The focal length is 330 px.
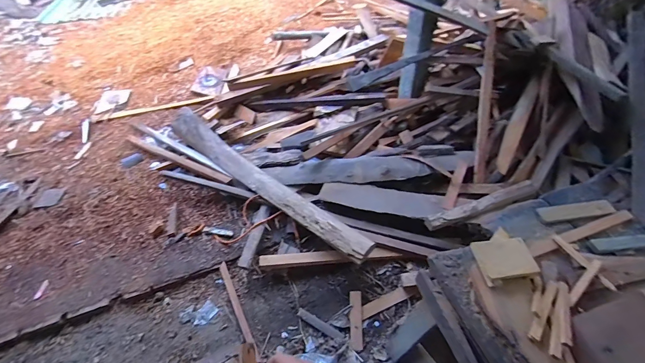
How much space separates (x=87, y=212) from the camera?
1710mm

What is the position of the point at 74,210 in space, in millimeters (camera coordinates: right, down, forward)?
(-1281, 150, 1718)

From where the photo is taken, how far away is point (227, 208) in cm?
169.3

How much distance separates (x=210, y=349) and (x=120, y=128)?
4.787 feet

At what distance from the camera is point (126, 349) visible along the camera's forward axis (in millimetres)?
1336

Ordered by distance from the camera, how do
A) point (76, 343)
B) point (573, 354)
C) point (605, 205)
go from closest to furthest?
1. point (573, 354)
2. point (605, 205)
3. point (76, 343)

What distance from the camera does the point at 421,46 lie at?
1767mm

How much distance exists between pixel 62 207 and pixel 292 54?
1.690 meters

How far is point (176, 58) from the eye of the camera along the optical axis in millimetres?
2392

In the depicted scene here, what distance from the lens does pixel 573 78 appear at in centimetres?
153.2

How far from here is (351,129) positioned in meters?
1.887

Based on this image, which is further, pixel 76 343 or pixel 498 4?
pixel 498 4

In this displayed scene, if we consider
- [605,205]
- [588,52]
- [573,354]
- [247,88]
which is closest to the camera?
[573,354]

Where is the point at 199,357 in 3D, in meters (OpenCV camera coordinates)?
(-0.492, 0.701, 1.325)

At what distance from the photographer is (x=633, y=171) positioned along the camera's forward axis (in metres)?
1.488

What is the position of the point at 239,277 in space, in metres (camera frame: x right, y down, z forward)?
(-0.375, 0.431, 1.497)

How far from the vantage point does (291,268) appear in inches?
59.37

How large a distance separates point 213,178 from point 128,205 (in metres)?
0.463

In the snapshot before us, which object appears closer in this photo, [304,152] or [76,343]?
[76,343]

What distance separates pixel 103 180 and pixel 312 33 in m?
1.671

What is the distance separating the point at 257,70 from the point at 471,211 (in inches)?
66.58

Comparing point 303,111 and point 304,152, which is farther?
point 303,111

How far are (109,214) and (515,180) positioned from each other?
6.675 feet
